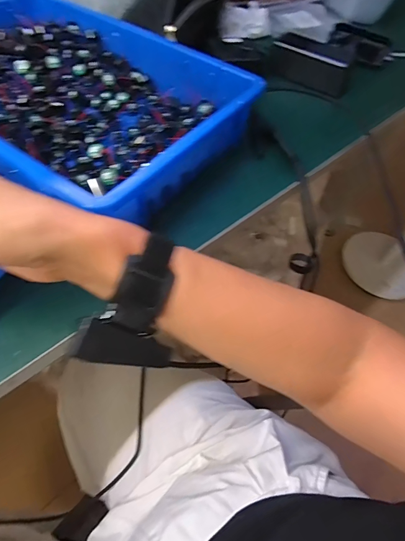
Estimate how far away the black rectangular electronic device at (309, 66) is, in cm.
54.6
